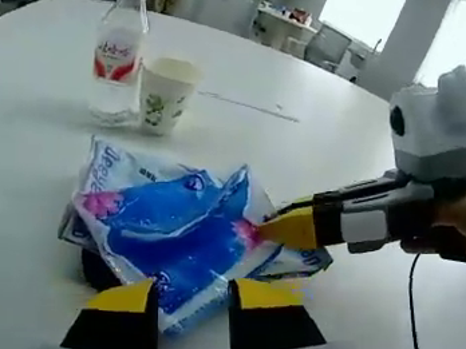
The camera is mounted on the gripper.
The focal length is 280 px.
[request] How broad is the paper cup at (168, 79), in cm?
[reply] 5.7cm
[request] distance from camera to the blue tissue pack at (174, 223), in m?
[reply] 0.172m
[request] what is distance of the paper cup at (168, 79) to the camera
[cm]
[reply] 29.3cm
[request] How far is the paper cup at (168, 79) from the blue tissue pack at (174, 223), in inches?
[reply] 6.9in
